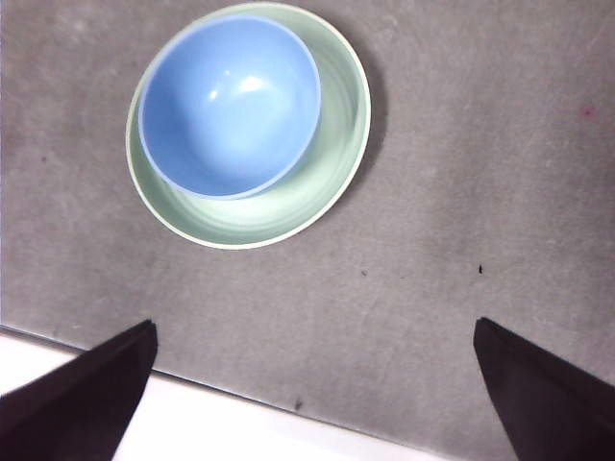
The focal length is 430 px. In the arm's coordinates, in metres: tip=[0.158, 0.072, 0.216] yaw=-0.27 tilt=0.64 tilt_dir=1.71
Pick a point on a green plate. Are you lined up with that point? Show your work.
Green plate: at (265, 218)
Going straight down, the gripper lands at: (393, 326)
Error right in the image ≈ -0.096 m
Error up in the image ≈ 0.082 m
Image right, in the arm's axes = (cos(yaw), sin(yaw)) = (cos(-0.27), sin(-0.27)) = (0.964, -0.267)
Image up, in the arm's axes = (-sin(yaw), cos(yaw)) = (0.267, 0.964)
Move = error right * image right + error up * image up = -0.096 * (0.964, -0.267) + 0.082 * (0.267, 0.964) = (-0.071, 0.105) m
New position = tip + move = (0.158, 0.072) + (-0.071, 0.105) = (0.087, 0.177) m
Length of the move = sqrt((-0.071)^2 + 0.105^2) = 0.127 m
Lined up (within 0.02 m)? 0.127 >= 0.02, so no
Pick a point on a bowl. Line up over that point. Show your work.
Bowl: at (229, 106)
Going straight down, the gripper lands at: (393, 326)
Error right in the image ≈ -0.132 m
Error up in the image ≈ 0.182 m
Image right, in the arm's axes = (cos(yaw), sin(yaw)) = (cos(-0.27), sin(-0.27)) = (0.964, -0.267)
Image up, in the arm's axes = (-sin(yaw), cos(yaw)) = (0.267, 0.964)
Move = error right * image right + error up * image up = -0.132 * (0.964, -0.267) + 0.182 * (0.267, 0.964) = (-0.079, 0.211) m
New position = tip + move = (0.158, 0.072) + (-0.079, 0.211) = (0.079, 0.283) m
Length of the move = sqrt((-0.079)^2 + 0.211^2) = 0.225 m
Already lined up (within 0.02 m)? 0.225 >= 0.02, so no
